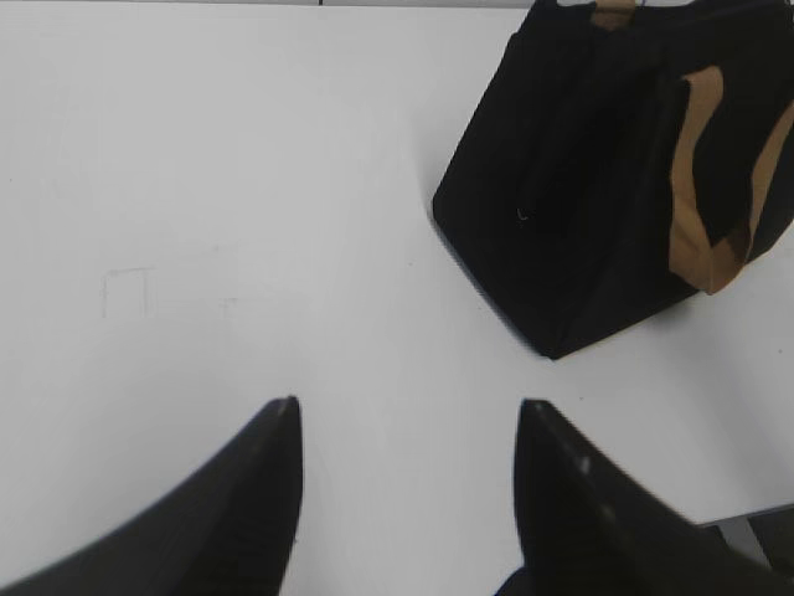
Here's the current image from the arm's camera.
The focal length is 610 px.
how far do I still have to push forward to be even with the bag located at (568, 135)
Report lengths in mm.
~215mm
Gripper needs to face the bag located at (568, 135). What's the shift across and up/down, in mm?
Right by 82mm and up by 32mm
